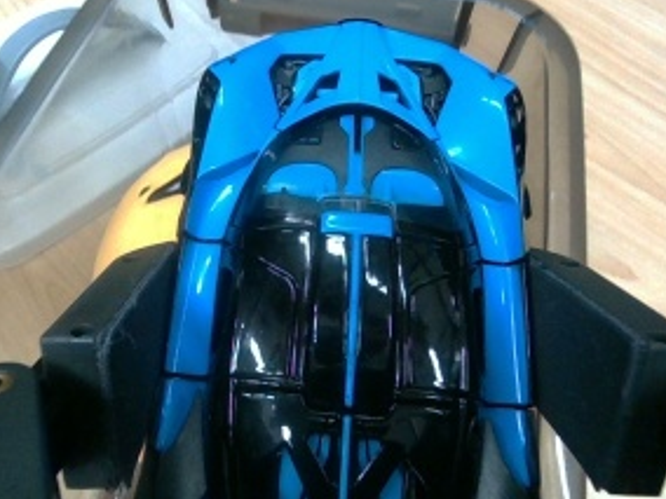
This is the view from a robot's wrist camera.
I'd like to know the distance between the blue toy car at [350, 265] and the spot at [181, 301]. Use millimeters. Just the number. 26
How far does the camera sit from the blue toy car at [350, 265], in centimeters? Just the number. 7.6
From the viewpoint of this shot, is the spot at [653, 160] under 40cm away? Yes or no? Yes.
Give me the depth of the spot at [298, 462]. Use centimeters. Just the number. 7.0
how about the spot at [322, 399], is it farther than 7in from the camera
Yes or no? No.
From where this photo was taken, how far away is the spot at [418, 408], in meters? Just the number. 0.073
